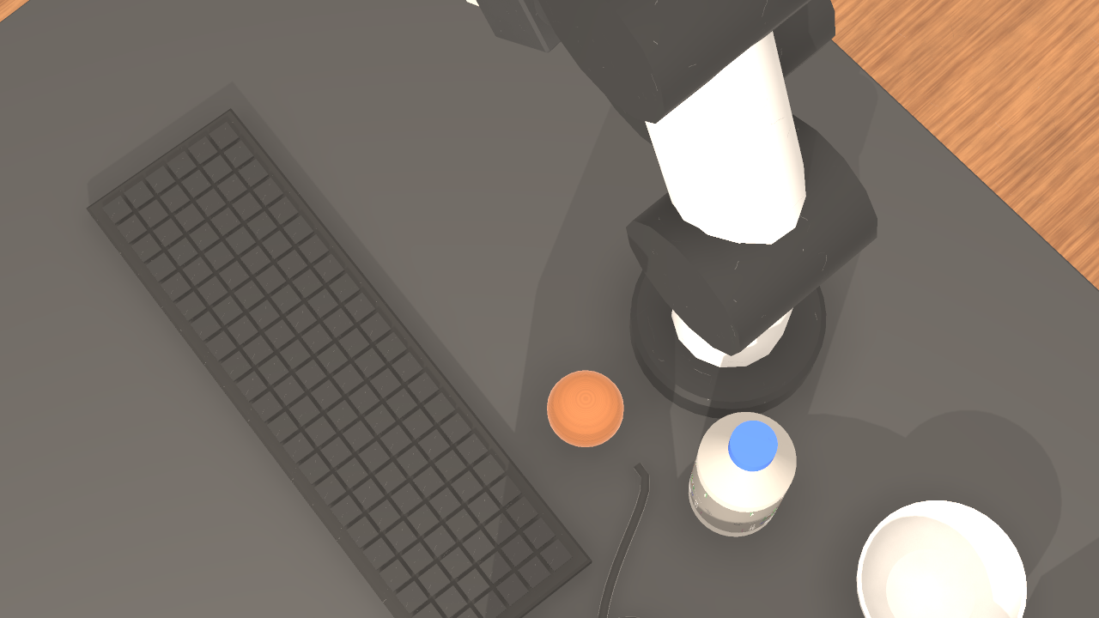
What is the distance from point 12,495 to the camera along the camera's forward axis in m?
1.25

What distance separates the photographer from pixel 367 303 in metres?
1.27

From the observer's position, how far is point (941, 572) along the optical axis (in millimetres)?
1220

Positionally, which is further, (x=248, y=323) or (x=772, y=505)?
(x=248, y=323)

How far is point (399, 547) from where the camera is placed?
121.6cm

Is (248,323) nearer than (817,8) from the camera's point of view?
No

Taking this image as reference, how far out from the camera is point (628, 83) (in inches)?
36.04

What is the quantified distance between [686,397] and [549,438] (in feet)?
0.34

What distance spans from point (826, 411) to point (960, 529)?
124mm

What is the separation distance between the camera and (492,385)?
126.9cm

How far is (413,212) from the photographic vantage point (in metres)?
1.31

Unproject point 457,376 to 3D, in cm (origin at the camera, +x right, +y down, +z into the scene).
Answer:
(-6.6, 4.8, 127.2)

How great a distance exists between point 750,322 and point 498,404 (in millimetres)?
270

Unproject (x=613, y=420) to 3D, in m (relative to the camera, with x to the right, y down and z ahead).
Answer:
(0.044, 0.076, 1.217)

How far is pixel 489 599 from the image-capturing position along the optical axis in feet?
3.95

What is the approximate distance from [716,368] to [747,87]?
0.33 m

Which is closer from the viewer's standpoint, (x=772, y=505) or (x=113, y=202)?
(x=772, y=505)

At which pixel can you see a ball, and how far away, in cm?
[585,408], 120.8 cm
